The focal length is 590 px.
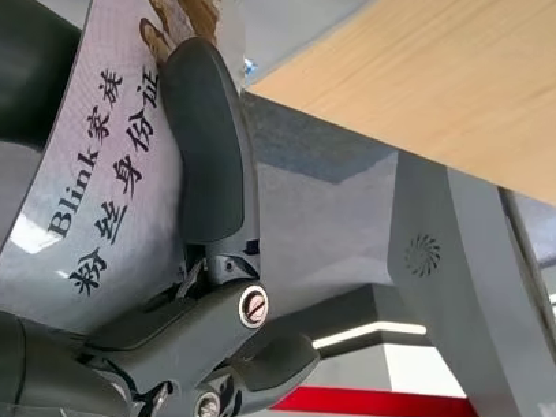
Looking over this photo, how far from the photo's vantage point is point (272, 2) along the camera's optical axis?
0.183 m

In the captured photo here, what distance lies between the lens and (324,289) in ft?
10.635

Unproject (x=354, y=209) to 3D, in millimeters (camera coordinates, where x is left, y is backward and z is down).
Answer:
(-279, -2266, 4)

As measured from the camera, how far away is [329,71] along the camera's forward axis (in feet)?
0.889

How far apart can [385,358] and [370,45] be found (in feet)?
9.674

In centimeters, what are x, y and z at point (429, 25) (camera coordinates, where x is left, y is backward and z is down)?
(-6.2, -25.2, -7.6)

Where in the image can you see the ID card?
(124, 71)

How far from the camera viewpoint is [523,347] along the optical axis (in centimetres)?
119.0

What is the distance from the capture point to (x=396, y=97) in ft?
0.980

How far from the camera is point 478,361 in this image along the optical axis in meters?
1.146

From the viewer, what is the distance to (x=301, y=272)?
9.661 ft

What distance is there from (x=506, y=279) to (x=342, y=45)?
112.0cm

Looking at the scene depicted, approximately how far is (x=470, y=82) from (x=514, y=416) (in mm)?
951

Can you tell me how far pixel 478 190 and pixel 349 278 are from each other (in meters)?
1.799

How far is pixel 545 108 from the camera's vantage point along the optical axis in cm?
32.8
